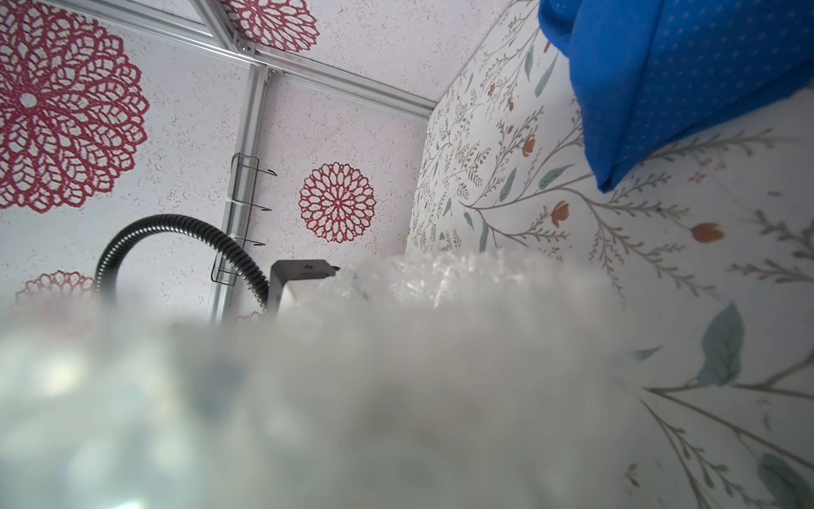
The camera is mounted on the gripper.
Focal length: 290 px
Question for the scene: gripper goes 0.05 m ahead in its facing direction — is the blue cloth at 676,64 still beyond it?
Yes.
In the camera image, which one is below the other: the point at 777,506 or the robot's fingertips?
The point at 777,506.
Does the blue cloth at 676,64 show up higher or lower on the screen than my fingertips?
Higher.
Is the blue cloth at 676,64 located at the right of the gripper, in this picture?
Yes.
